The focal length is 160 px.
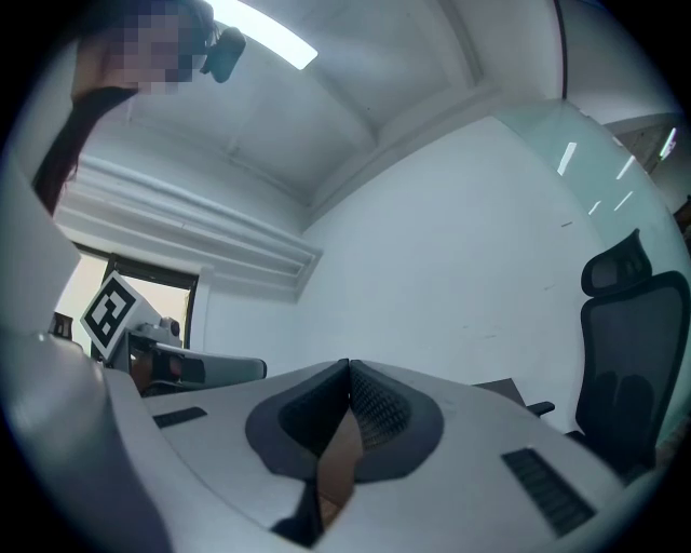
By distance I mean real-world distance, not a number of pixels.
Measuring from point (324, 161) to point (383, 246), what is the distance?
189.3cm

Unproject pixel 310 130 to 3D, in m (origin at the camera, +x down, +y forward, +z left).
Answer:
(-2.009, 1.733, 0.490)

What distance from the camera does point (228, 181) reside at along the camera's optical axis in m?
1.662

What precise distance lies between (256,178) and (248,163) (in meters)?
0.275

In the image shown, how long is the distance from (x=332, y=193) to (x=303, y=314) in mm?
1775

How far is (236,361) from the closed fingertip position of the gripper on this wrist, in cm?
9.5

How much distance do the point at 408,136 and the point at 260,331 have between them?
2863 mm

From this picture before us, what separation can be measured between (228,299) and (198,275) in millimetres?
467

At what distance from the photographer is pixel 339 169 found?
231.3 centimetres

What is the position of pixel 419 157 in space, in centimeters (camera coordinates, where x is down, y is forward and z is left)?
(-113.8, 124.8, -67.8)

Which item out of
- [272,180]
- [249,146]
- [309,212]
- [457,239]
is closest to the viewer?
[457,239]

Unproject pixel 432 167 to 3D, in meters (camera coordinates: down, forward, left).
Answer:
(-0.945, 1.143, -0.727)

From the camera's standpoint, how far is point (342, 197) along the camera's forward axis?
215.3cm

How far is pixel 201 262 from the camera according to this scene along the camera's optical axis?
4.193 ft

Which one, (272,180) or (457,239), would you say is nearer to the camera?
(457,239)

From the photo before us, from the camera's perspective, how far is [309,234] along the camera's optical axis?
214.7cm

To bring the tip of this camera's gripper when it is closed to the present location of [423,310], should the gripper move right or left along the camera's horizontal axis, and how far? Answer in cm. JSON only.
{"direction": "right", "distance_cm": 50.4}

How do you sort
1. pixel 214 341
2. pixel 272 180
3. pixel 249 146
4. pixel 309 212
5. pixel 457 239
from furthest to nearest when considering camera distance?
pixel 309 212 → pixel 272 180 → pixel 249 146 → pixel 214 341 → pixel 457 239

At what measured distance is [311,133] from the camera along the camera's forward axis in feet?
5.824

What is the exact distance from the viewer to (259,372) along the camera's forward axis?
0.132 metres

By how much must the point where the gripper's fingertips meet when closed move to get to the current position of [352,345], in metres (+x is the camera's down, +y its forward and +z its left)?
(0.493, 1.190, -0.054)

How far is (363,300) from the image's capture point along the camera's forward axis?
1330mm

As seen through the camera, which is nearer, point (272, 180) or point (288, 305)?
point (288, 305)

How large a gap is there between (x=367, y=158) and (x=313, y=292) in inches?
76.53

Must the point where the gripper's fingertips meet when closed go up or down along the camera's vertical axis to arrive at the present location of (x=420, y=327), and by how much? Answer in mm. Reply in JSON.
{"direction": "down", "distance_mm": 261}

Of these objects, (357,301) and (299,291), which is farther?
(299,291)

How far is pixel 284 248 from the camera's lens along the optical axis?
1683 mm
